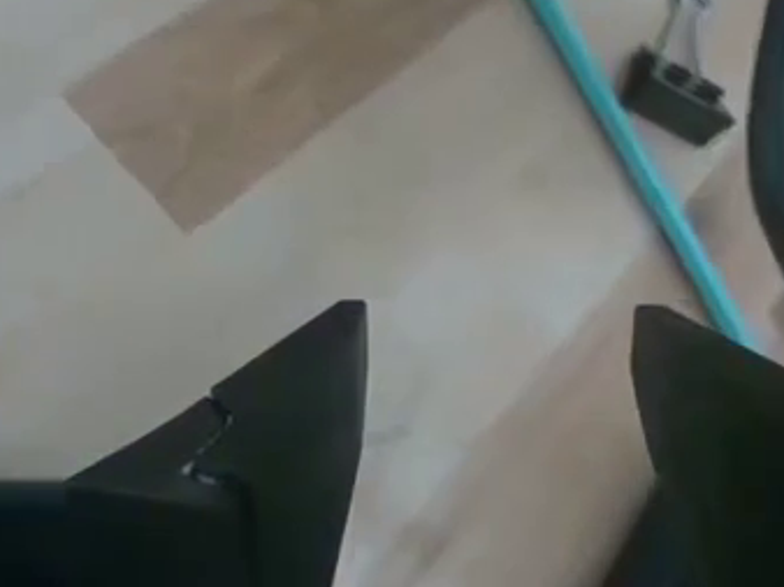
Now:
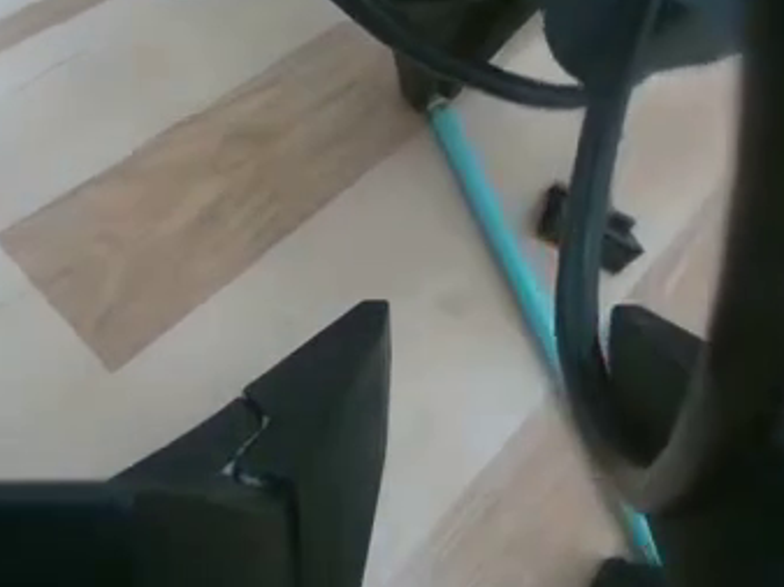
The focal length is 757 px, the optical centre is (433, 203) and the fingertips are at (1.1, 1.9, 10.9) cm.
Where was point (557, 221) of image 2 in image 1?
[646, 88]
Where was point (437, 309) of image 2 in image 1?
[517, 180]
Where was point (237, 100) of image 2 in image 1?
out of view
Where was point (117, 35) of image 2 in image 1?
out of view
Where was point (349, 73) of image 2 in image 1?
out of view
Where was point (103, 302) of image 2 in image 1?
[174, 163]
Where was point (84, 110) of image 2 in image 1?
out of view
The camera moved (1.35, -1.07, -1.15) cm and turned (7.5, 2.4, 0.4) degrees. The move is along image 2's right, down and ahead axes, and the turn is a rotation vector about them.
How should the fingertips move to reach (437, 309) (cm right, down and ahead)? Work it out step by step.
In image 1: (517, 180)
Lens distortion: small
Without the rotation = (517, 180) rotated by (-7.5, -2.4, -0.4) degrees = (485, 279)
Disparity in x = 485 - 437 = 48 px
Pixels from centre = 485 - 433 = 52 px
Depth = (focal length * move right - pixels from centre * move ahead) / disparity = (757 * 1.35 - 52 * (-1.15)) / 48 = (1021.95 - (-59.8)) / 48 = 1081.75 / 48 = 22.5 cm
Right of the camera = (x - centre x) * depth / focal length = (437 - 433) * 22.5 / 757 = 0.1 cm
Down from the camera = (y - centre y) * depth / focal length = (309 - 203) * 22.5 / 757 = 3.2 cm
From the fingertips = (right, down, depth) - fingertips = (0.1, 3.2, 22.5) - (1.1, 1.9, 10.9) = (-1.0, 1.3, 11.6) cm
Is that point where the fingertips would close? no
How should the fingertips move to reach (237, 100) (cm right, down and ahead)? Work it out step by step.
In image 1: out of view, so can't triangulate
Depth by eye ≈ 22.9 cm
Right of the camera = (x - centre x) * depth / focal length = (237 - 433) * 22.9 / 757 = -5.9 cm
Down from the camera = (y - centre y) * depth / focal length = (100 - 203) * 22.9 / 757 = -3.1 cm
From the fingertips = (right, down, depth) - fingertips = (-5.9, -3.1, 22.9) - (1.1, 1.9, 10.9) = (-7.0, -5.0, 12.0) cm
Is that point where the fingertips would close? no
